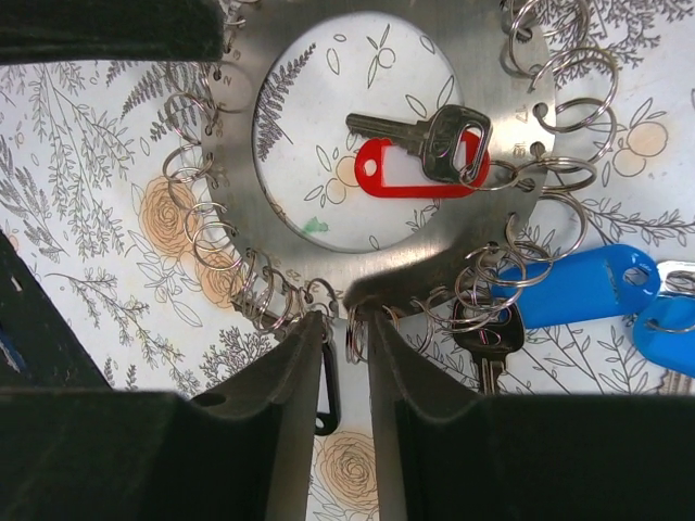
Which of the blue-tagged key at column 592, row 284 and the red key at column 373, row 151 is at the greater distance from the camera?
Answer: red key
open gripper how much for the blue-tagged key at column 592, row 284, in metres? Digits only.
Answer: 0.021
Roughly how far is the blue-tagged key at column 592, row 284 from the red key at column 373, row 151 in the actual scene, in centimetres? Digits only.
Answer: 8.5
